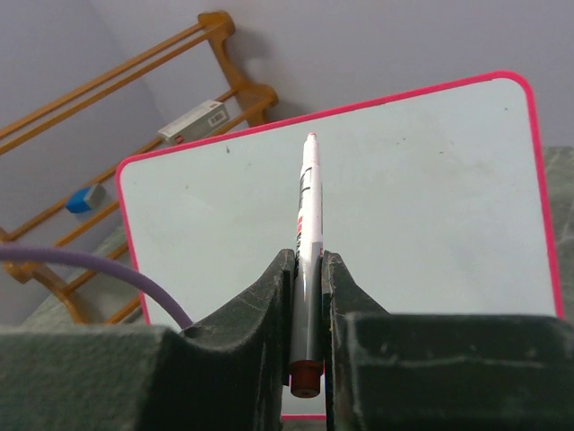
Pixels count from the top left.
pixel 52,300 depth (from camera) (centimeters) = 78
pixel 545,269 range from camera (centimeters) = 31
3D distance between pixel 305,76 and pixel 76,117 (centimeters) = 49
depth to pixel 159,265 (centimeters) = 43
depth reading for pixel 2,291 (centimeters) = 76
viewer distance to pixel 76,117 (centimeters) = 85
